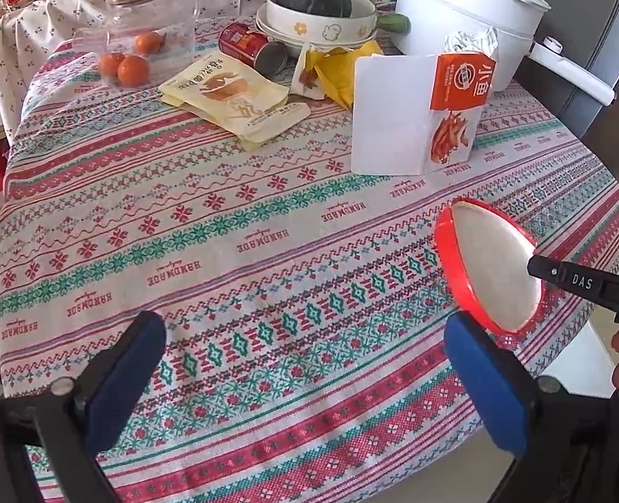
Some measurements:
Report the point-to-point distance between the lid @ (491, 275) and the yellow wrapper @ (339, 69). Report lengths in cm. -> 26.3 centimetres
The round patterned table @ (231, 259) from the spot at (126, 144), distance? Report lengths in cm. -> 17.4 centimetres
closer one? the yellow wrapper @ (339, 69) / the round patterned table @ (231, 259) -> The round patterned table
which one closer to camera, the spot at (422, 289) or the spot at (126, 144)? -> The spot at (422, 289)
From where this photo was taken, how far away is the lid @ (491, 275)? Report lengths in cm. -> 23.8 centimetres
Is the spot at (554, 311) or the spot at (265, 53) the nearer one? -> The spot at (554, 311)
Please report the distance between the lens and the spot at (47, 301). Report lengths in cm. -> 19.5 centimetres
